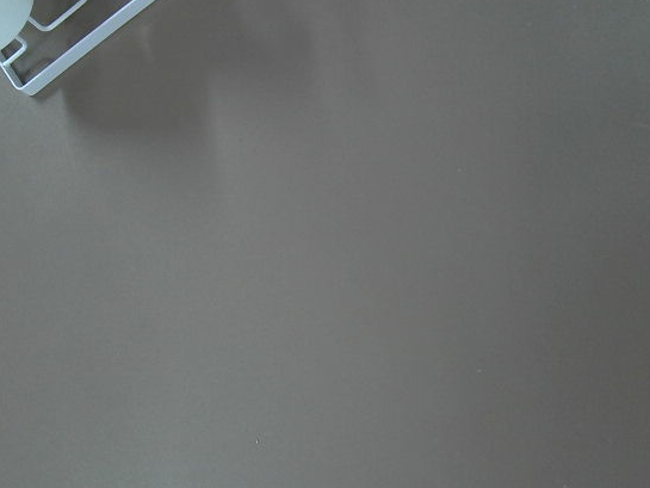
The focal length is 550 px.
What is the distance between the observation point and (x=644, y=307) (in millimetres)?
365

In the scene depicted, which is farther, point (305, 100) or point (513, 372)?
point (305, 100)

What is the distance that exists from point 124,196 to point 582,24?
0.34 meters

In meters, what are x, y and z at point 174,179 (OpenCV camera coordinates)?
(-0.109, -0.047, 0.401)

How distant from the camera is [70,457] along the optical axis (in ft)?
1.30

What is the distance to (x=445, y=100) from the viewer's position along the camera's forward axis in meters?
0.39

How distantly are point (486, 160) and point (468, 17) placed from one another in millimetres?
100

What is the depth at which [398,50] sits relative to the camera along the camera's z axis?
0.39 m

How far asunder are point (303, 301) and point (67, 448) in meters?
0.20

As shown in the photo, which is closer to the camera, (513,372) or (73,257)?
(513,372)

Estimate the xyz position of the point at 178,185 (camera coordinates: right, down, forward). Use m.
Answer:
(-0.107, -0.042, 0.401)

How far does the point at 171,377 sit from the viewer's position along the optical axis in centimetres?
39.2

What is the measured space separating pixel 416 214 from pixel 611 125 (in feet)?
0.46

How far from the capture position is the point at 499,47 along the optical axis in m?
0.38

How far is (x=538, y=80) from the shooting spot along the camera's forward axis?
38.0 centimetres

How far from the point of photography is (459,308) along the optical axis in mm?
376

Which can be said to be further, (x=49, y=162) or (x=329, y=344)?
(x=49, y=162)

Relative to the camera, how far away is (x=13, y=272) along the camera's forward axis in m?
0.41

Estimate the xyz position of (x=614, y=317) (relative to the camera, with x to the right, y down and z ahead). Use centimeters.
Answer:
(18.8, 4.8, 36.6)

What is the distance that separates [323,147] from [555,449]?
0.832 ft

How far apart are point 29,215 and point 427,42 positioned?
0.32m
